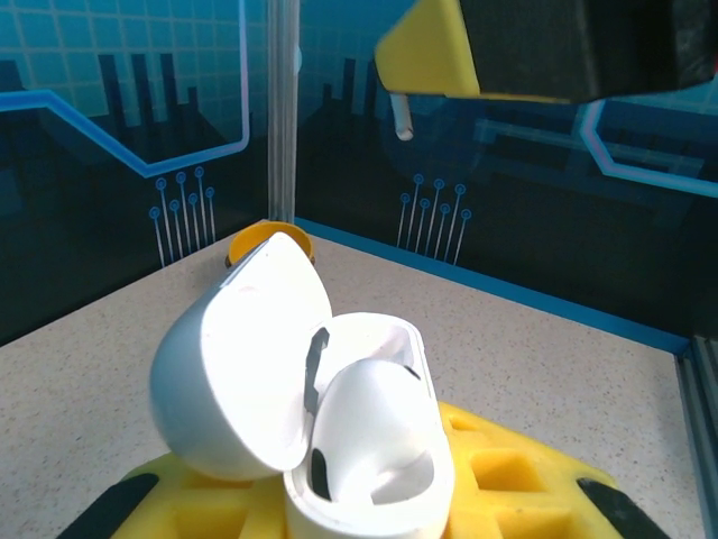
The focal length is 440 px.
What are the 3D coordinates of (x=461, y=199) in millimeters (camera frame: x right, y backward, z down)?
(169, -717, -114)

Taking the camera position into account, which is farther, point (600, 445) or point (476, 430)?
point (600, 445)

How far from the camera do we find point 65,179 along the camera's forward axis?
1.673 ft

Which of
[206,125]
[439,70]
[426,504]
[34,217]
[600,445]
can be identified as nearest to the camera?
[426,504]

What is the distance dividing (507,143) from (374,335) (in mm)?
631

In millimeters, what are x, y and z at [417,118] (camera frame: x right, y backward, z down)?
(94, -698, -240)

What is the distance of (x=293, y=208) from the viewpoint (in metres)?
0.88

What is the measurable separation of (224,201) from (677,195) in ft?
2.24

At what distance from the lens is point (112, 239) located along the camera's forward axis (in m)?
0.59

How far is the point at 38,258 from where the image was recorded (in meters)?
0.51

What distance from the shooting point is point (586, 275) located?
67.1 centimetres

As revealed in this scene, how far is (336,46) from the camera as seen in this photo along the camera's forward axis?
2.338ft

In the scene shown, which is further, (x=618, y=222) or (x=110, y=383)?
(x=618, y=222)

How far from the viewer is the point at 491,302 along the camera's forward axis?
0.66 meters

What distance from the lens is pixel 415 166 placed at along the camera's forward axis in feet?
2.41

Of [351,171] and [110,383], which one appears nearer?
[110,383]

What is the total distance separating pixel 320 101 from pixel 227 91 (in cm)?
16.2

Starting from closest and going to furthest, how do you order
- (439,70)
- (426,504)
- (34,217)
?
1. (426,504)
2. (439,70)
3. (34,217)

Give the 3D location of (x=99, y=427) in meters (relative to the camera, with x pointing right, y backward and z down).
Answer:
(-0.246, -0.410, 0.150)

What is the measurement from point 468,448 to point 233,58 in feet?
2.42

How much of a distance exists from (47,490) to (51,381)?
136 mm

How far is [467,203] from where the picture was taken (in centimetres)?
71.6

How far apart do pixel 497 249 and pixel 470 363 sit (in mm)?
255
